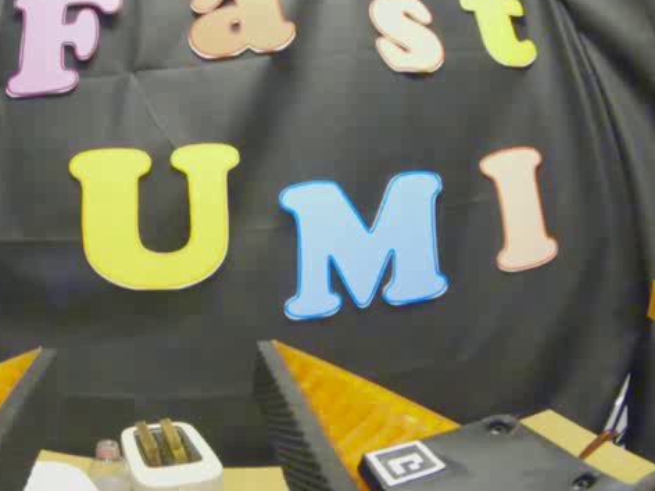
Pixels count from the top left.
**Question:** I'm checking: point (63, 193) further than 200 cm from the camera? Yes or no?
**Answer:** no

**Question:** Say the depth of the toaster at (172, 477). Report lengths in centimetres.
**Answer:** 59.5

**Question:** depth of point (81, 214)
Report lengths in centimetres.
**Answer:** 82.5

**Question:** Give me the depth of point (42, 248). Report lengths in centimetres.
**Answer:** 79.9

